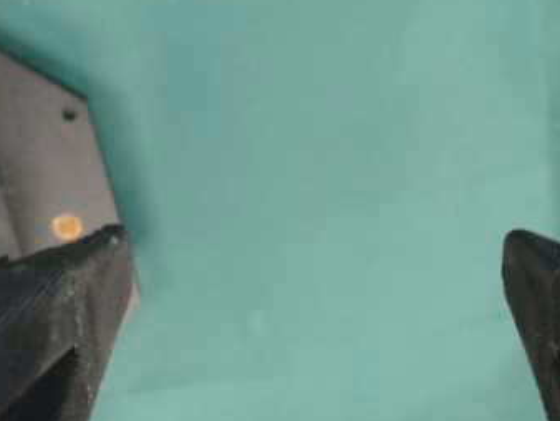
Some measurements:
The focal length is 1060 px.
> Estimate depth: the surface at (358, 131). (in inches) Number only.
16.9
> The surface at (90, 14): less than 9.9 inches from camera?
no
> Identify the one closer to the camera: the surface at (313, 156) or the surface at (105, 295).
surface at (105, 295)
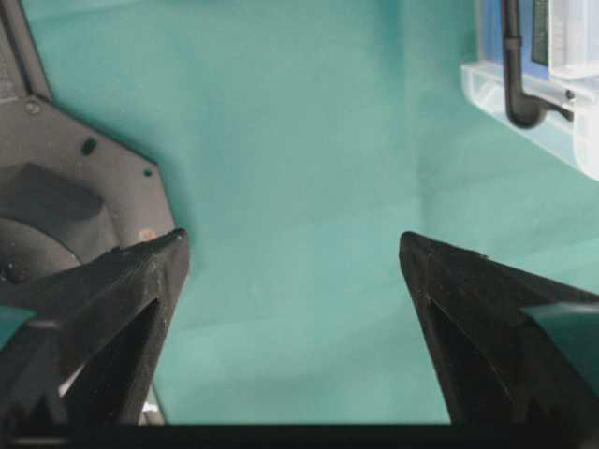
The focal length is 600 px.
> Estimate depth: the surface at (324, 58). (in inches) Number only.
15.6
> The surface at (363, 56): less than 20 inches from camera?
yes
> Identify the one closer to the camera: the surface at (544, 26) or the surface at (489, 420).
surface at (489, 420)
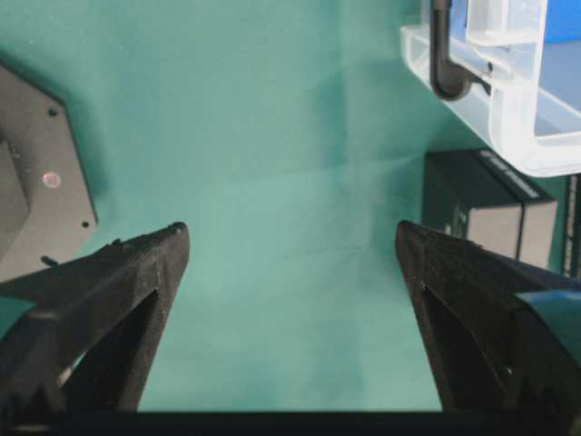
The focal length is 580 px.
> Estimate depth: the surface at (145, 331). (in inches) Number only.
5.6
> The surface at (562, 191): less than 7.3 inches from camera?
no
> Identify the one closer to the camera: the surface at (364, 393) or the surface at (556, 33).
surface at (556, 33)
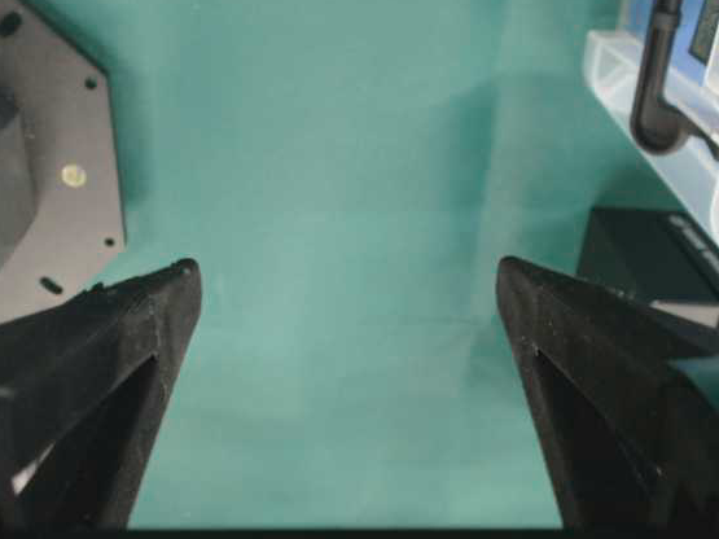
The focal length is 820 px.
> Estimate depth: the surface at (174, 43). (in inches) Number only.
14.3
> The surface at (276, 189): less than 8 inches from camera?
no
> Identify the one closer to the camera: the surface at (284, 355) or the surface at (491, 29).
surface at (491, 29)
